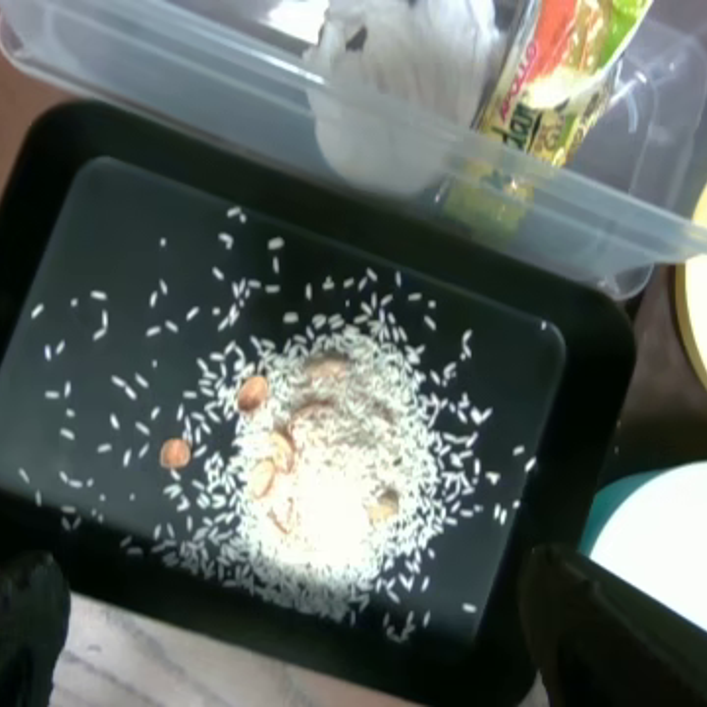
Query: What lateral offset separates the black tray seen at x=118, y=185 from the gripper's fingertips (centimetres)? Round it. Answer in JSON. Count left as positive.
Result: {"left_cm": 8}
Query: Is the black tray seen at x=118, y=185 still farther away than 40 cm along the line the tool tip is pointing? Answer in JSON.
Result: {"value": false}
